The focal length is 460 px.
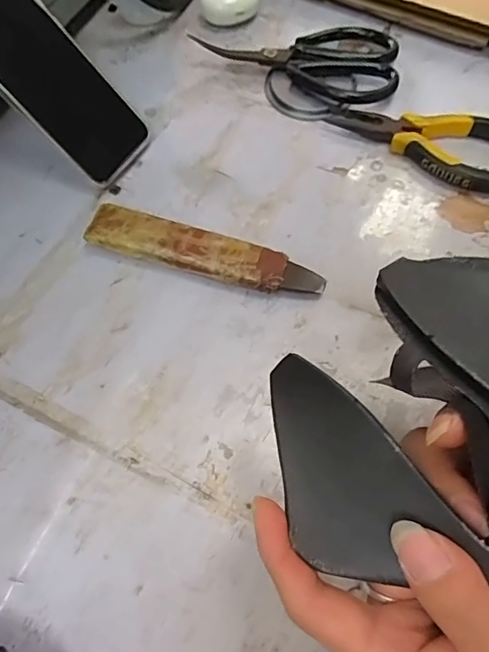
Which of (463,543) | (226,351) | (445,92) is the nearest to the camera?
(463,543)

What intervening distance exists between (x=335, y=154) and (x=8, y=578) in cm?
41.5

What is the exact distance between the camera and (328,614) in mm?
173

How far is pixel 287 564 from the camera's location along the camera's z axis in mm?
185

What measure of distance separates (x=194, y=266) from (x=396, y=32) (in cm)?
33.4

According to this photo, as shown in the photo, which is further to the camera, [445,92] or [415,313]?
[445,92]

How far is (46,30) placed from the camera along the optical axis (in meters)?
0.402

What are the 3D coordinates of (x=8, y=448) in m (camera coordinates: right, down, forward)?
(-0.165, 0.086, 0.300)

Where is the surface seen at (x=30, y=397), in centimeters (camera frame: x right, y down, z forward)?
(-15.5, 5.3, 31.9)

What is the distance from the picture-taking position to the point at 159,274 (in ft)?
1.227

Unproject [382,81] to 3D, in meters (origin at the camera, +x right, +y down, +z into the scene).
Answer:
(0.122, -0.213, 0.469)

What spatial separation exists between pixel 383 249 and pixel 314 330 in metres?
0.092

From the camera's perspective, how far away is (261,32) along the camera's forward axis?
515mm

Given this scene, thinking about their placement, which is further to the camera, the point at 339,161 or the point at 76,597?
the point at 339,161

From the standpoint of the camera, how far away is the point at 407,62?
485 millimetres

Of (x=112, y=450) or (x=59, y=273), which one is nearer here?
(x=112, y=450)

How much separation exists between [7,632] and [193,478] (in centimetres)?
14.6

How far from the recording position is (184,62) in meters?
0.493

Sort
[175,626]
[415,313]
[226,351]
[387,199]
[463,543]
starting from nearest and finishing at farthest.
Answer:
[463,543]
[415,313]
[175,626]
[226,351]
[387,199]

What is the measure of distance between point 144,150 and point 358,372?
27.1 cm

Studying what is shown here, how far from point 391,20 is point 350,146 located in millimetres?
162

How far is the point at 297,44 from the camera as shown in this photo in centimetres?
48.3

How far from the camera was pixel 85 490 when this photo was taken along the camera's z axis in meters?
0.287
